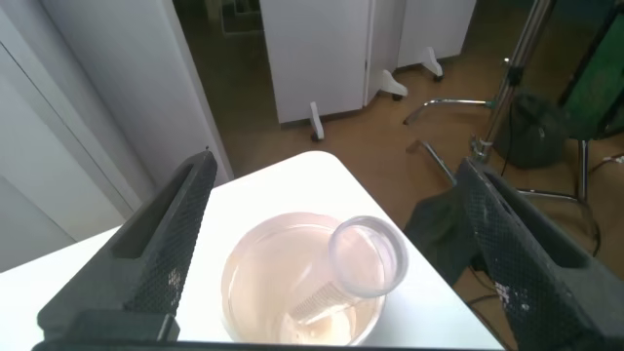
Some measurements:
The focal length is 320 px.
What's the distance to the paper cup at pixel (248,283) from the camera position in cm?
14.2 centimetres
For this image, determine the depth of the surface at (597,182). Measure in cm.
112.0 centimetres
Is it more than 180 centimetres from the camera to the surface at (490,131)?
No
